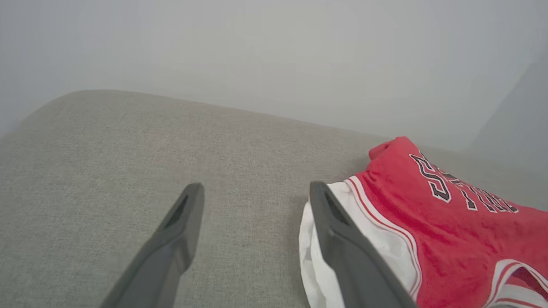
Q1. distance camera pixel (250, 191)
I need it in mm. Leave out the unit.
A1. 287

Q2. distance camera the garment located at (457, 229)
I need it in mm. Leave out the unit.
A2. 266

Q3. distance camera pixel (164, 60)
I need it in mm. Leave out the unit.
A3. 548

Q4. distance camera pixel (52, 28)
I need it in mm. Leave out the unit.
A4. 485

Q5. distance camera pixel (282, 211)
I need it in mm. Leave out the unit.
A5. 275

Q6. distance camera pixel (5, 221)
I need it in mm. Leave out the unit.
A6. 212

